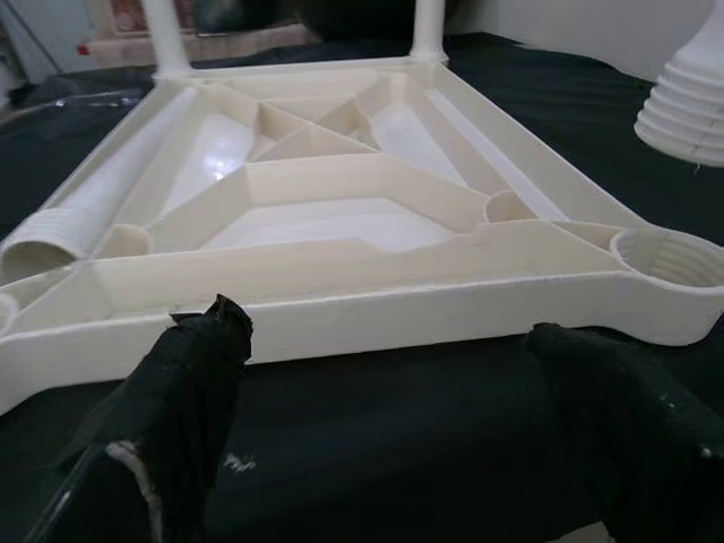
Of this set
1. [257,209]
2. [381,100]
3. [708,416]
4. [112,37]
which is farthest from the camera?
[112,37]

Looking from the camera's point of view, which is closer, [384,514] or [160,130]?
[384,514]

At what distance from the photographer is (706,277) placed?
21.3 cm

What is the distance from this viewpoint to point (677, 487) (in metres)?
0.060

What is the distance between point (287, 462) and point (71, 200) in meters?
0.204

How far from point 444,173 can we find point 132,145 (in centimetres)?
24.9

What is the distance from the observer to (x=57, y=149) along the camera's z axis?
45.9 centimetres

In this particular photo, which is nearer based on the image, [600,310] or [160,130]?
[600,310]

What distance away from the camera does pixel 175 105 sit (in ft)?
1.578

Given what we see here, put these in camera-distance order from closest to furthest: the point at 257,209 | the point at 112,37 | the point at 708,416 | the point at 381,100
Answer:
1. the point at 708,416
2. the point at 257,209
3. the point at 381,100
4. the point at 112,37

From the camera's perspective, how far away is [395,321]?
0.646 feet

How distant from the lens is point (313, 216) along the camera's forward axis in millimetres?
315

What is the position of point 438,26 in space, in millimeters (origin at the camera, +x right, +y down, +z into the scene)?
(104, -335, 619)

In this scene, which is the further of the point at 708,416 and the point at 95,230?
the point at 95,230

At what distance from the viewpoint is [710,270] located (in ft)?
0.695

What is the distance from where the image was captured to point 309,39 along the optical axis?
1026 millimetres

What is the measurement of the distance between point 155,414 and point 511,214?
25.4 centimetres

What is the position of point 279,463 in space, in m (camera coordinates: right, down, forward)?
(-0.031, 0.071, 0.171)

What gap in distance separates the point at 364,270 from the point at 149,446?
0.576 ft

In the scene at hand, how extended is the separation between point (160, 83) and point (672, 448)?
24.94 inches

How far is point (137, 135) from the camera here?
1.292ft

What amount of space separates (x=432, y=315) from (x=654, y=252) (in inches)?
4.86

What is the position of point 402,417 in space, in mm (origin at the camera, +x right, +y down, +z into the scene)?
(16, 58, 184)
